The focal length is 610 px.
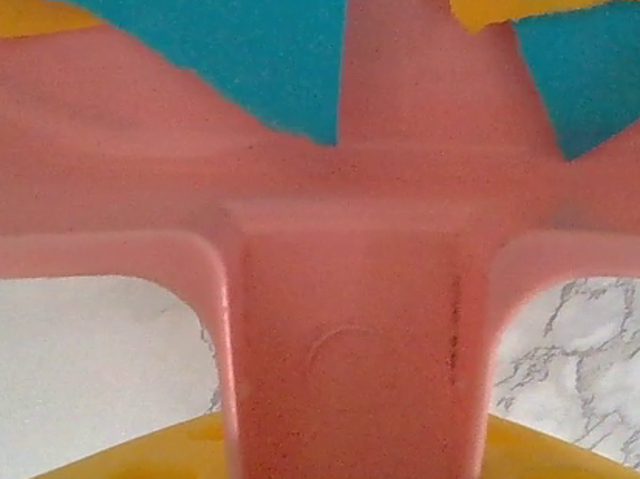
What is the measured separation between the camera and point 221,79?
0.264ft

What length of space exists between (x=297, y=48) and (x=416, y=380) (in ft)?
0.144

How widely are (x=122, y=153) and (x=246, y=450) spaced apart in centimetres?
4.2

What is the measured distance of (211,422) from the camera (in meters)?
0.087

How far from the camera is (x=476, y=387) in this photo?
61 mm

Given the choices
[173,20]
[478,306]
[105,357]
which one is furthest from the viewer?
[105,357]

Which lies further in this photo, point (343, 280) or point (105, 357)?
point (105, 357)

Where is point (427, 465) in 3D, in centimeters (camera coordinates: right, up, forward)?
(1.2, -2.5, 6.5)

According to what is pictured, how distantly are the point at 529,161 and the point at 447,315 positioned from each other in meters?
0.030

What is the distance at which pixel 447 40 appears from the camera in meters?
0.079

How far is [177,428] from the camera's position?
84 mm

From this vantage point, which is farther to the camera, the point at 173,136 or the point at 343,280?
the point at 173,136

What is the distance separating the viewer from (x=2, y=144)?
78 mm

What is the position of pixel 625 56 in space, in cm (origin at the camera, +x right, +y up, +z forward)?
(3.9, 2.3, 7.5)

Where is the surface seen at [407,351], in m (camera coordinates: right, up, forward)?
(0.009, -0.011, 0.061)

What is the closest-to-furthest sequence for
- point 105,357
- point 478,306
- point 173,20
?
1. point 478,306
2. point 173,20
3. point 105,357

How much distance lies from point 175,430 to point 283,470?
0.024 meters

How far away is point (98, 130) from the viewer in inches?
3.25

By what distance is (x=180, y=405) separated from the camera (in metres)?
0.143

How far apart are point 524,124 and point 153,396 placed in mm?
104

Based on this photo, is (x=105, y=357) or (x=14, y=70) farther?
(x=105, y=357)

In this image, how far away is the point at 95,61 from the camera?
0.082 metres
